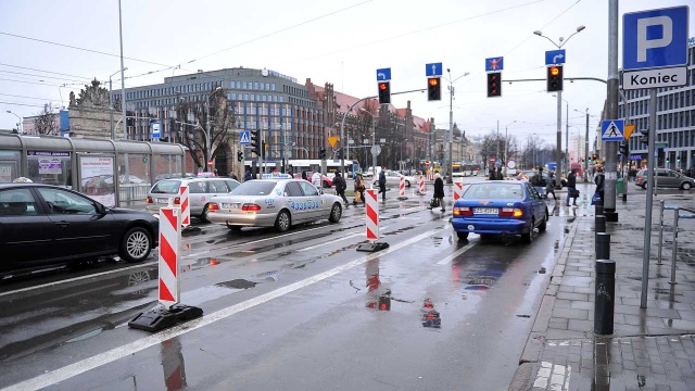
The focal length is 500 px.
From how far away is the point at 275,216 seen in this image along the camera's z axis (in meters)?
13.6

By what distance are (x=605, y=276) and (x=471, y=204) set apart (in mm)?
6509

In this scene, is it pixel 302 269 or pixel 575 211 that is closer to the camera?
pixel 302 269

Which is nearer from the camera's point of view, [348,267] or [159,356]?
[159,356]

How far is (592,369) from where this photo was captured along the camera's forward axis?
428 centimetres

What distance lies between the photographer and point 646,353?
458 centimetres

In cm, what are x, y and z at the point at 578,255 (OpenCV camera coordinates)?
(452, 118, 987)

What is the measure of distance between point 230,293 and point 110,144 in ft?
42.3

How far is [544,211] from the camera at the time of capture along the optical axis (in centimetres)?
1382

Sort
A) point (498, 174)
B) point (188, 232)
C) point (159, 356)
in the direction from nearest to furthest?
point (159, 356), point (188, 232), point (498, 174)

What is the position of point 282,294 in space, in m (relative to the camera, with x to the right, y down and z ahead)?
(-0.89, 1.38, 6.98)

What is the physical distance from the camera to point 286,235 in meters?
13.5

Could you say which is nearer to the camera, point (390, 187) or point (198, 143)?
point (390, 187)

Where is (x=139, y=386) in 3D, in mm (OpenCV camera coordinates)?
(-1691, 1549, 4098)

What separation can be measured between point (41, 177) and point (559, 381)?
16087 mm

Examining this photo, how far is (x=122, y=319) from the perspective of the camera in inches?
232

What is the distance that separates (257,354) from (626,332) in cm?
372

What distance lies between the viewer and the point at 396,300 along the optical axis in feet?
22.1

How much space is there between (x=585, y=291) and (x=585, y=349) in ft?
8.01

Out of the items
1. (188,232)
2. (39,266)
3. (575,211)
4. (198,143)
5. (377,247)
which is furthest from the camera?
(198,143)

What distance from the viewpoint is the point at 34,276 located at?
8359mm

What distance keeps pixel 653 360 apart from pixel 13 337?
626 cm

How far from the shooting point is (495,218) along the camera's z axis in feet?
37.0
